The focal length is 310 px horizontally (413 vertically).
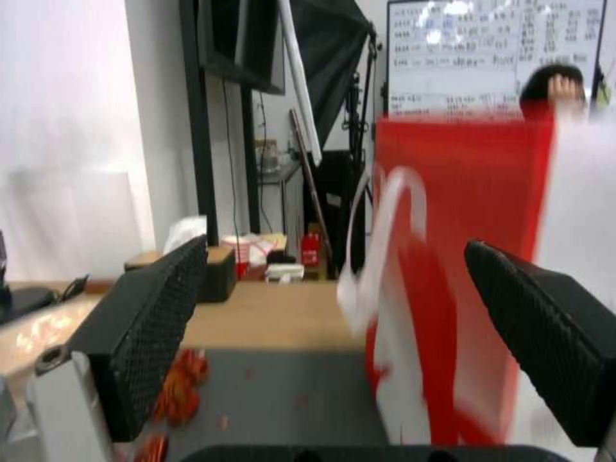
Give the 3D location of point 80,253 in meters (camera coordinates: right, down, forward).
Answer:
(-0.621, 0.048, 0.835)

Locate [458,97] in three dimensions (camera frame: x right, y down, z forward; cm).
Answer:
(112.1, -75.0, 232.4)

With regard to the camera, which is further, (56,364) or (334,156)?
(334,156)

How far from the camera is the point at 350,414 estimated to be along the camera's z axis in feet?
1.40

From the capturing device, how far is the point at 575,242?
158mm

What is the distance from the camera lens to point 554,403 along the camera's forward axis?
0.08 meters

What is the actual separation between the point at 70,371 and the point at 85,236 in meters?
0.90

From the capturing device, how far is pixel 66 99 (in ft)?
2.47

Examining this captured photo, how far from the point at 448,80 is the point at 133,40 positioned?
2210mm

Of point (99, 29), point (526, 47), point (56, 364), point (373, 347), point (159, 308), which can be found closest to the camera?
point (56, 364)

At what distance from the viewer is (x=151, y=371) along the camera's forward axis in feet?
0.28

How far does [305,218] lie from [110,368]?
2828 mm

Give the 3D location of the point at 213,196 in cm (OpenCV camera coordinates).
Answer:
(-29.1, -7.8, 94.2)

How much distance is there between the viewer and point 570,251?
159mm

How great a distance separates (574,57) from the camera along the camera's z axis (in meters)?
2.17

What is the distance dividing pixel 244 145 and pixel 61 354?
4.546 ft

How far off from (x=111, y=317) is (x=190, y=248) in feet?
0.11

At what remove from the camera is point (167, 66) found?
33.49 inches

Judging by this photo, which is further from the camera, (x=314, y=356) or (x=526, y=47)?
(x=526, y=47)

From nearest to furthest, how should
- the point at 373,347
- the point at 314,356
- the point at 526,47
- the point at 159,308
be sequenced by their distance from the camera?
the point at 159,308 → the point at 373,347 → the point at 314,356 → the point at 526,47

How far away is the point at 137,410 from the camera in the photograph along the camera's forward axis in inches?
3.07

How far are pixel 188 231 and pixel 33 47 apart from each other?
0.49 meters

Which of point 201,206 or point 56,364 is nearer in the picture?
point 56,364
